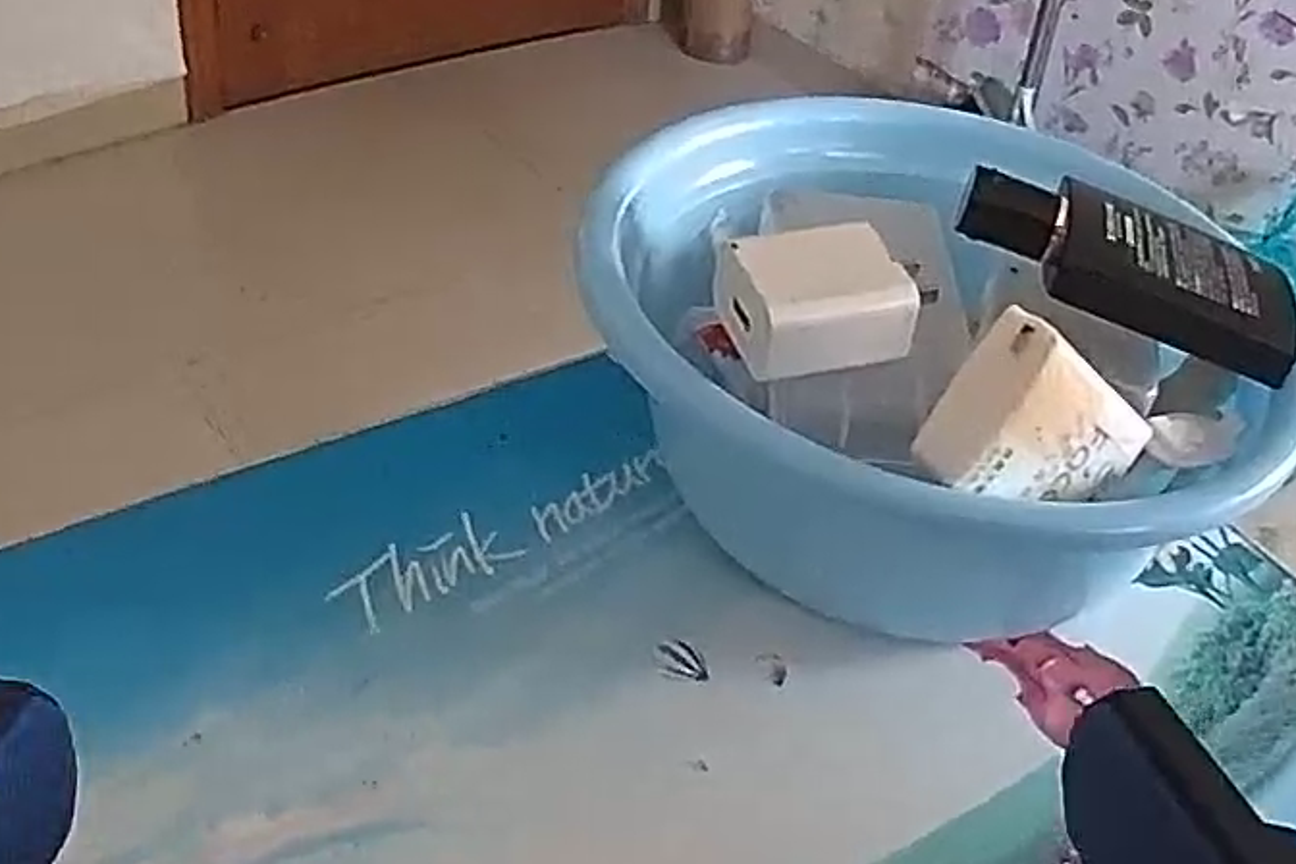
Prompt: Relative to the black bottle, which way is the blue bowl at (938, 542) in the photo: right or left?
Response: left

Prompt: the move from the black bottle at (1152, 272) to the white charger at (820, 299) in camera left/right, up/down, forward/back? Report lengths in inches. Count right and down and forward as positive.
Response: (-4.5, +0.4, -1.2)

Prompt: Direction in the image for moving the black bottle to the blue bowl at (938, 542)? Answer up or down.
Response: down

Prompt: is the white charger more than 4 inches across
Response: nope

